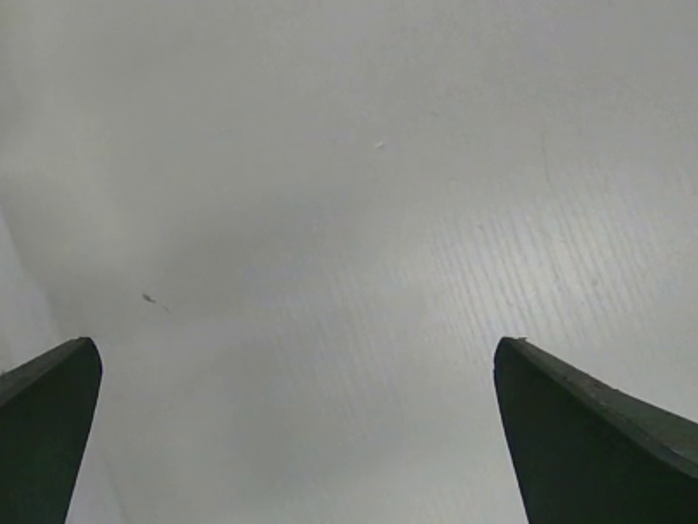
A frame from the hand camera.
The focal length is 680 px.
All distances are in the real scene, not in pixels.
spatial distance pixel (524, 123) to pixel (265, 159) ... 12.6 cm
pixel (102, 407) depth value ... 32.6 cm
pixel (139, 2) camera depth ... 33.8 cm
